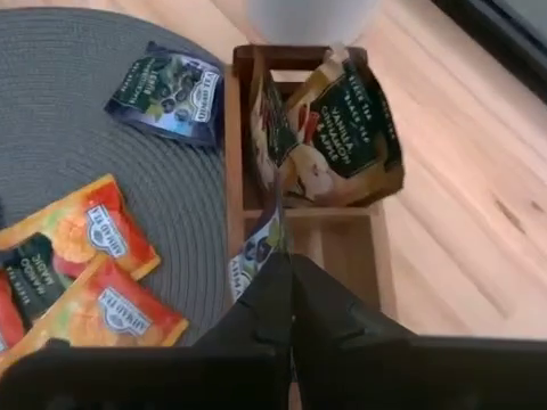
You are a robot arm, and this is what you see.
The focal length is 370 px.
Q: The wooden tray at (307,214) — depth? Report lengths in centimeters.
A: 18.7 centimeters.
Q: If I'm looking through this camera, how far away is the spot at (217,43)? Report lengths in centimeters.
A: 25.7 centimeters.
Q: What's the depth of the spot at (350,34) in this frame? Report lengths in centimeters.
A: 25.0 centimeters.
